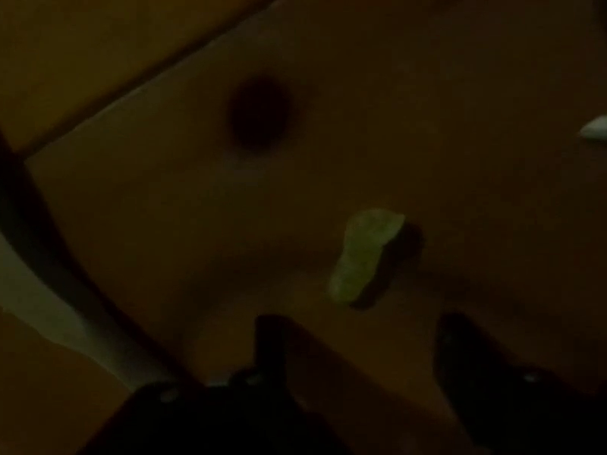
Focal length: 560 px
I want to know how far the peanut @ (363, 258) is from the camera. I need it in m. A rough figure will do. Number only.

0.15

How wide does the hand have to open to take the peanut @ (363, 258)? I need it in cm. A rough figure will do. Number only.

1

